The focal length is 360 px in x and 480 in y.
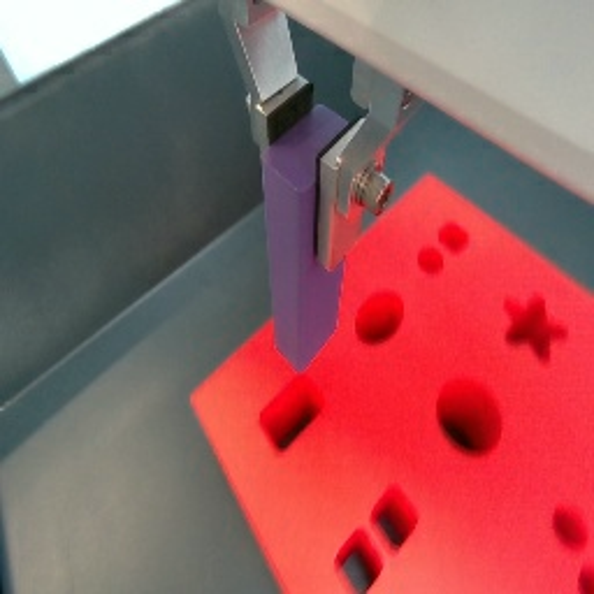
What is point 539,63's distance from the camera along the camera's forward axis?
5.8 cm

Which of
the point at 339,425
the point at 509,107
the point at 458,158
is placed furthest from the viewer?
the point at 458,158

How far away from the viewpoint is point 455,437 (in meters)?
0.242

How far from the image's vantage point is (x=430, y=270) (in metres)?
0.270

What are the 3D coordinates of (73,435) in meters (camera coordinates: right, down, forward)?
(-0.170, 0.081, 0.281)

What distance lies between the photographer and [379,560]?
0.182 m

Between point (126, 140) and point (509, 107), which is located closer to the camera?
point (509, 107)

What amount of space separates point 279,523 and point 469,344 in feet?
0.458

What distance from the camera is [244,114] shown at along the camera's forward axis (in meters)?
0.338

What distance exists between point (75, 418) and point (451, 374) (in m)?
0.281

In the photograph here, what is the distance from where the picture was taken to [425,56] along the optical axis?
0.070m

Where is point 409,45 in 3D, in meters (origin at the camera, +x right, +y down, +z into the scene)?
(0.024, -0.037, 0.071)

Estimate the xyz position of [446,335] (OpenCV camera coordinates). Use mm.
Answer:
(99, 18, 229)

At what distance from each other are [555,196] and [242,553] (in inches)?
14.16

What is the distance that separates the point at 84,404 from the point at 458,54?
31.7cm

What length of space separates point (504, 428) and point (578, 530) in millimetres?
45

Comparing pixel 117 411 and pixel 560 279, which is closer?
pixel 560 279

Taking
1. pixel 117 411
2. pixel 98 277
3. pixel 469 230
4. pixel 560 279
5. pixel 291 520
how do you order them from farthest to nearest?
pixel 98 277, pixel 117 411, pixel 469 230, pixel 560 279, pixel 291 520

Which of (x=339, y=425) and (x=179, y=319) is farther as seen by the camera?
(x=179, y=319)

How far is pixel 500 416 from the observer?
0.204m

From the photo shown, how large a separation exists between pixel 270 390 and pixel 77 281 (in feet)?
0.628

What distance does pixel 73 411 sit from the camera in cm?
29.1

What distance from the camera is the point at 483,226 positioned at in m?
0.266
